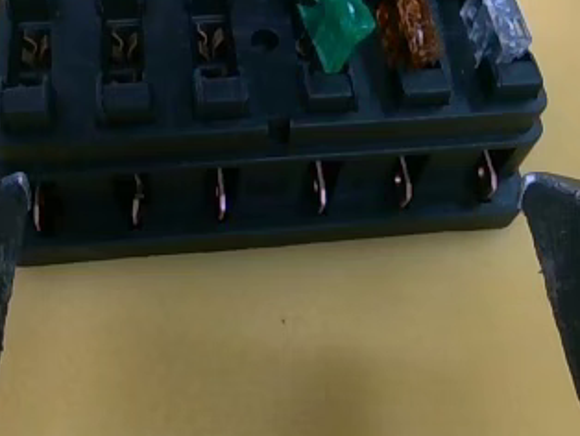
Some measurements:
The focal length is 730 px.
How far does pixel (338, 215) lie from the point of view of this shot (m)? about 0.143m
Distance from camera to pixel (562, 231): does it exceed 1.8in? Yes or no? yes
